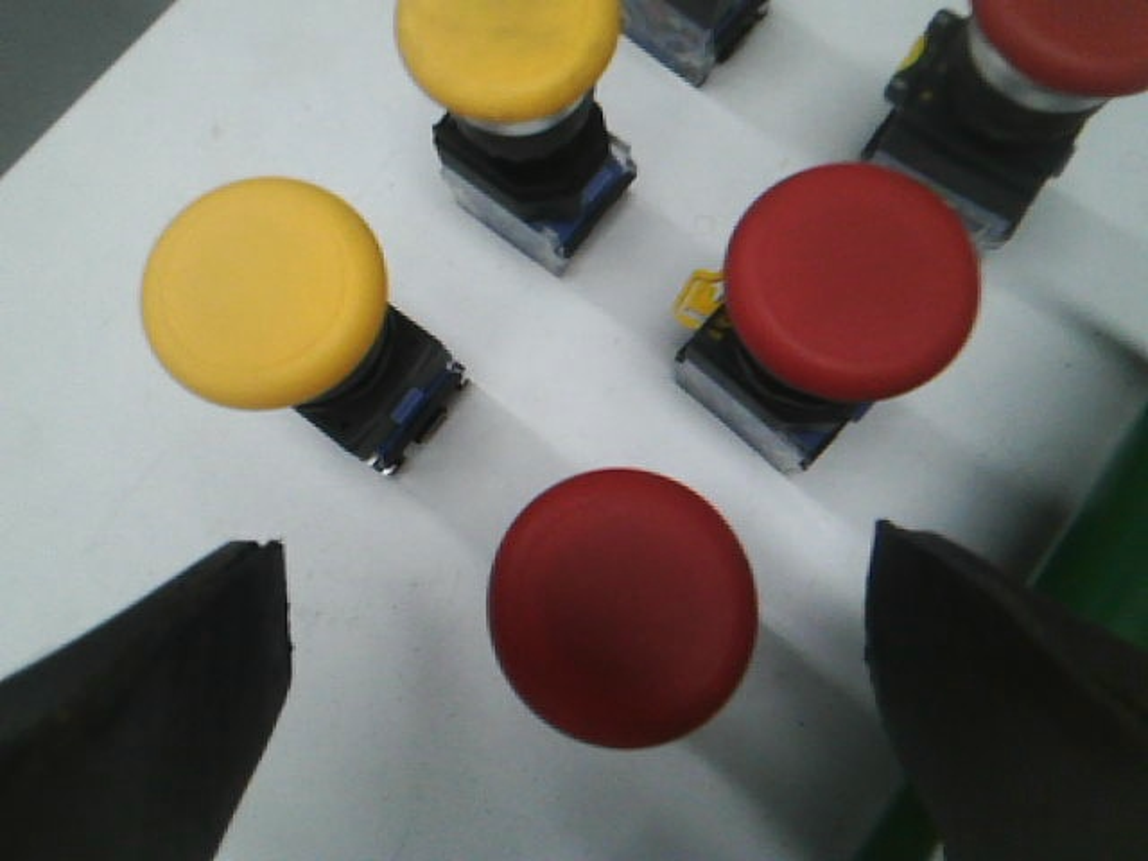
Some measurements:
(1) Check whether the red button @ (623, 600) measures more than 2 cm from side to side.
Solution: Yes
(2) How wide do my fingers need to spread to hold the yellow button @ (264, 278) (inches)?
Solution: Maybe 1.5 in.
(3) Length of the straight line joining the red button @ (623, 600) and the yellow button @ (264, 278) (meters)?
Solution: Roughly 0.074 m.
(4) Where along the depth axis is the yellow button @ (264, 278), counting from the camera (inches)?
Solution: 5.5 in.
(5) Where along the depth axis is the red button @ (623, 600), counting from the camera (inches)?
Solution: It's about 5.0 in away.
